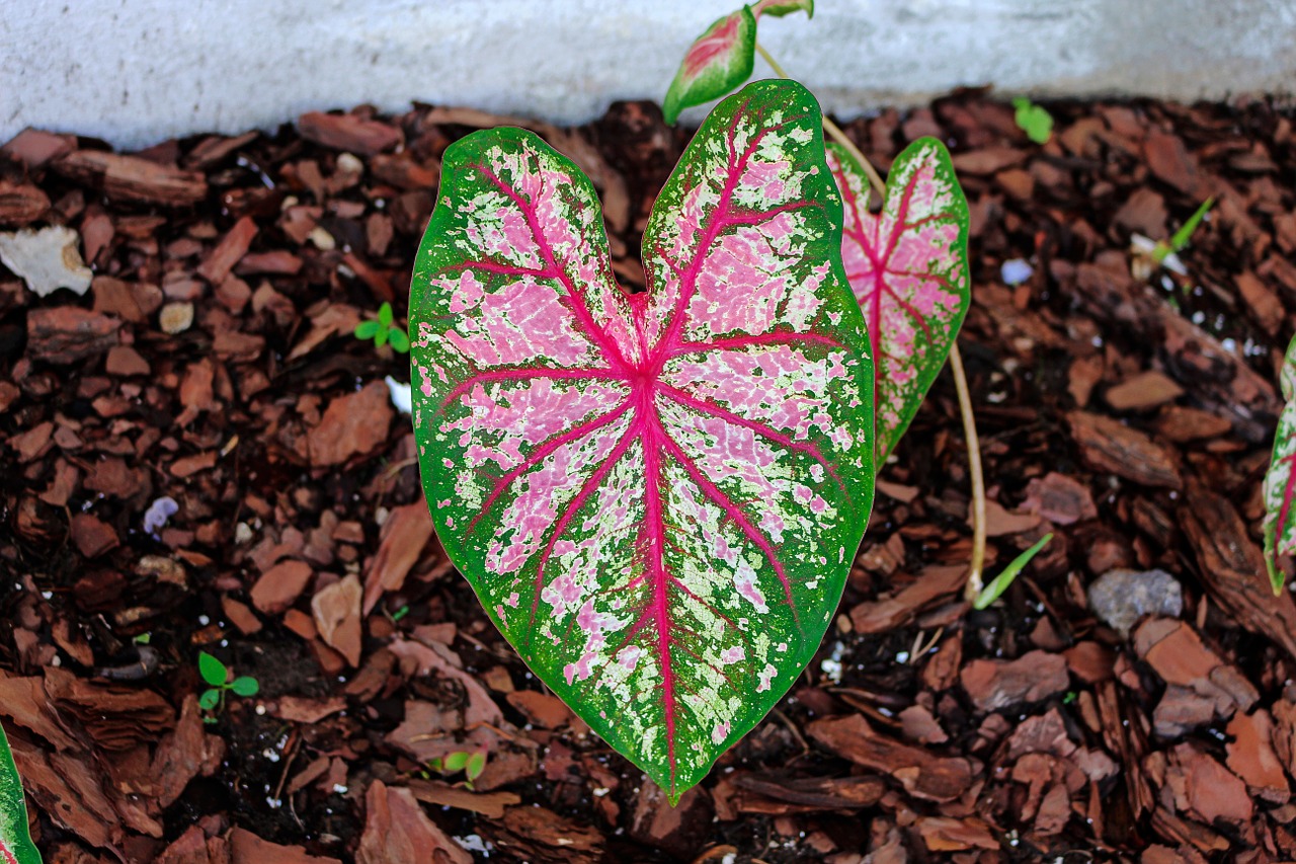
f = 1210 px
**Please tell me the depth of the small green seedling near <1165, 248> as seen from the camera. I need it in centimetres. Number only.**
45.4

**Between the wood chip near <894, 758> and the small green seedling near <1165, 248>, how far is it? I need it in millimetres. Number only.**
223

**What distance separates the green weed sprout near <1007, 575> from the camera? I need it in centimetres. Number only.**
36.7

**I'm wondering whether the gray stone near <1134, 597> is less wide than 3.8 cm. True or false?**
true

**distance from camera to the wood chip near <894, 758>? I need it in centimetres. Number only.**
36.7

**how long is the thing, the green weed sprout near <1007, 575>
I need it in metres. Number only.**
0.033

